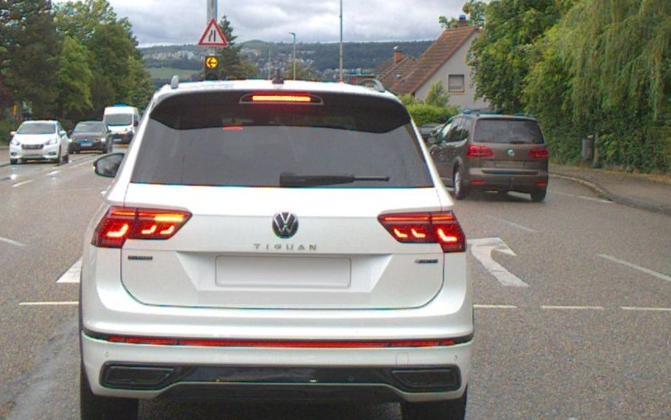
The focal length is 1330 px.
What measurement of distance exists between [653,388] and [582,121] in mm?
34809

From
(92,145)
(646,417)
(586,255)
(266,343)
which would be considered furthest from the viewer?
(92,145)

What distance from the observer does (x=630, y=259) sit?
15.2 m

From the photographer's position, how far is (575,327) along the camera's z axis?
10.1m

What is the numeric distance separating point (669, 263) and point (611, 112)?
84.4 ft

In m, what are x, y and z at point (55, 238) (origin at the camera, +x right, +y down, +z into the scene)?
(-3.49, 0.34, 16.55)

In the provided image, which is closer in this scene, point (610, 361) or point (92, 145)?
point (610, 361)

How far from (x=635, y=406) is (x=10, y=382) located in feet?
11.3

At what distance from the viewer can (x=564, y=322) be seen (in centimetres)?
1021

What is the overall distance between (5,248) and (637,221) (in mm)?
10220

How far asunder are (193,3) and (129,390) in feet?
99.9

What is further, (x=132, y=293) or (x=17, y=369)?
(x=17, y=369)

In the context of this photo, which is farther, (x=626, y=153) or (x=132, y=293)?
(x=626, y=153)

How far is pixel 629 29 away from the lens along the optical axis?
3360cm

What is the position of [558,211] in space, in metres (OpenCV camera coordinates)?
(3.74, 0.02, 22.71)

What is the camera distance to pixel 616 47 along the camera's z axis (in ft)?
110

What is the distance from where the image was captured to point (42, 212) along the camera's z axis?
21.0 m

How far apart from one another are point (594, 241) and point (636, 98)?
799 inches

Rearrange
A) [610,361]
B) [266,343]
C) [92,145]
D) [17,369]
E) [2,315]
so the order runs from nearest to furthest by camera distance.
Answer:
[266,343] < [17,369] < [610,361] < [2,315] < [92,145]

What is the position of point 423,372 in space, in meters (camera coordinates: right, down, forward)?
(0.36, 0.64, 5.61)

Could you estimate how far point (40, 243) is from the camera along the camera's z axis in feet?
52.2

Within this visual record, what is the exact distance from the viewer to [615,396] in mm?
7574

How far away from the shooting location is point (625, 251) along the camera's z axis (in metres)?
16.1
